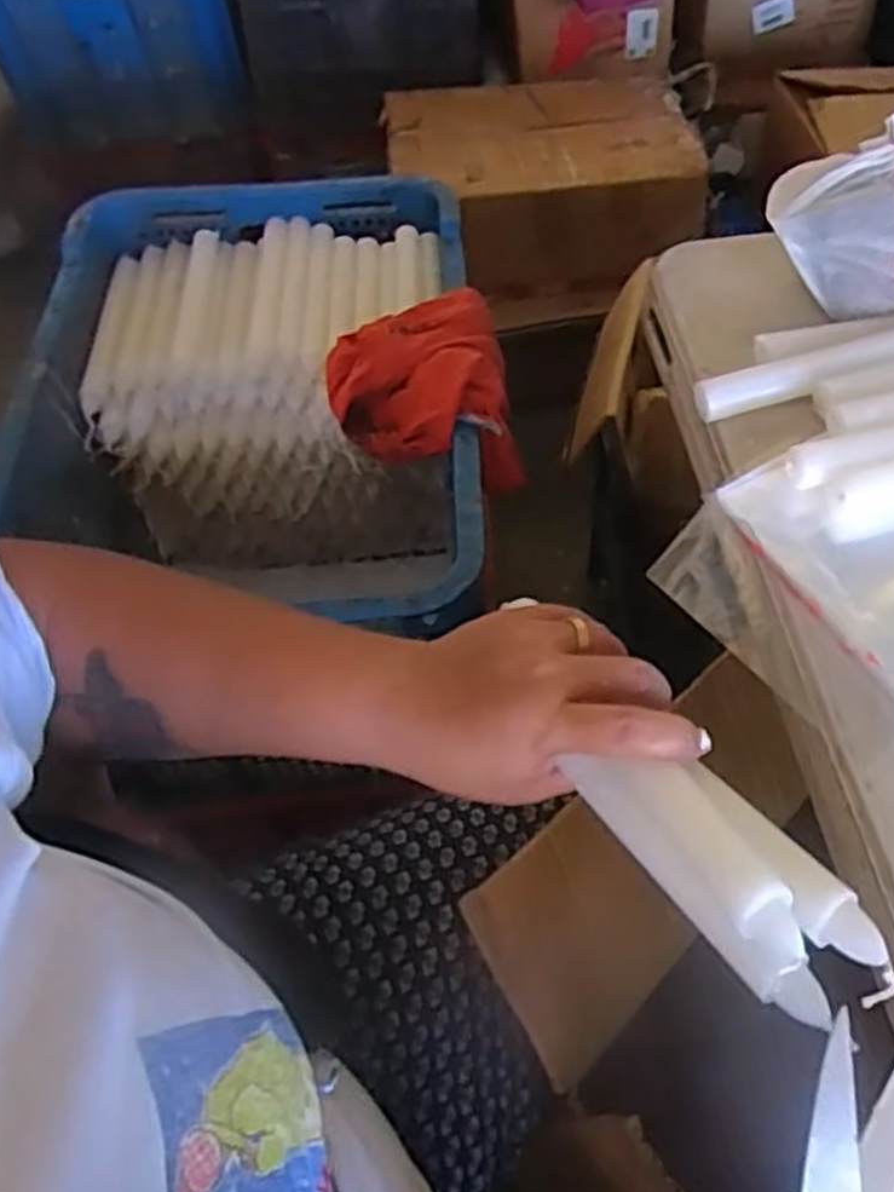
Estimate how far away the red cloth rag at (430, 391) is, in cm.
74.8
